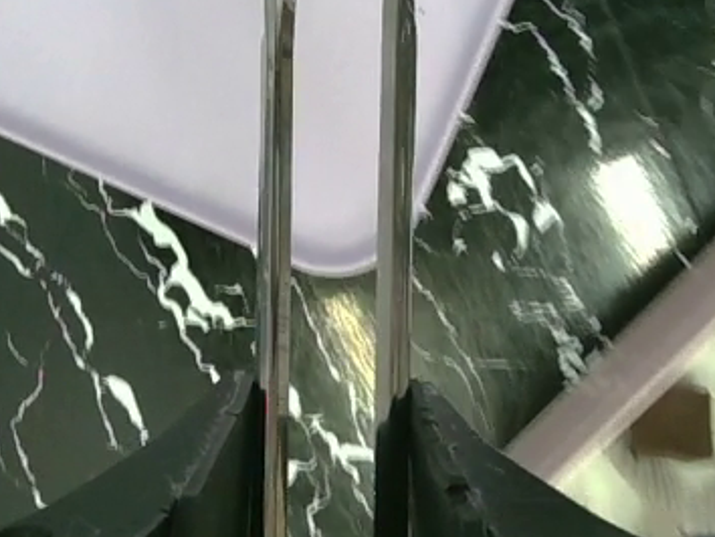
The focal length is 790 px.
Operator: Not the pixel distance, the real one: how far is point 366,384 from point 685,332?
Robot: approx. 5.0 inches
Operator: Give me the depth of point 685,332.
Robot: approx. 9.9 inches
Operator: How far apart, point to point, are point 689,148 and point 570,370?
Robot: approx. 3.7 inches
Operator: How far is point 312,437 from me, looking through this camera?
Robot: approx. 13.0 inches
